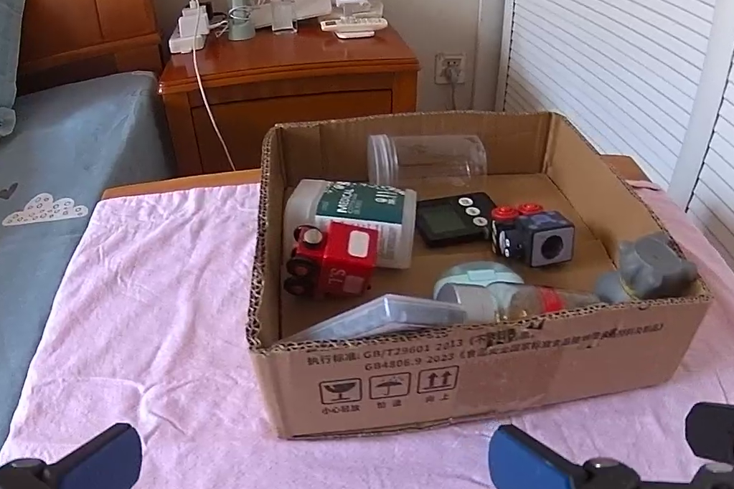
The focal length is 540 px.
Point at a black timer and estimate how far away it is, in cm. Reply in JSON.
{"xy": [450, 220], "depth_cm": 38.7}
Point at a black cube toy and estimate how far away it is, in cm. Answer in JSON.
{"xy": [530, 236], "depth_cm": 32.7}
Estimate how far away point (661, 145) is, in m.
0.696
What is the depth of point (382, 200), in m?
0.343
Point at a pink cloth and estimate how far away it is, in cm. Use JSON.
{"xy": [143, 343], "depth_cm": 34.9}
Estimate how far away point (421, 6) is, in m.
1.177
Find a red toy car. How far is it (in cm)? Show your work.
Location: (335, 262)
Edges: (290, 255), (374, 265)
Size in pixels = √((374 - 290)² + (265 - 255)²) = 85 px
True size ≈ 4.8 cm
Depth = focal length × true size / size in pixels = 540 × 4.8 / 85 = 30.5 cm
